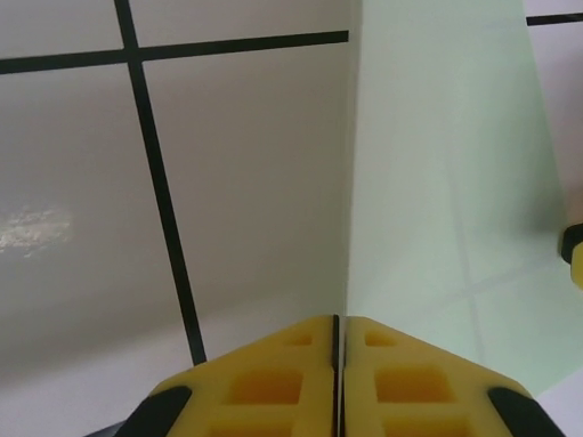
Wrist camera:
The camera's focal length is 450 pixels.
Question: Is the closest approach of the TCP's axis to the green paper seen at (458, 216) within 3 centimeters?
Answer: no

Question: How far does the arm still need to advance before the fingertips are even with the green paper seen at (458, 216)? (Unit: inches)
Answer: 3.0

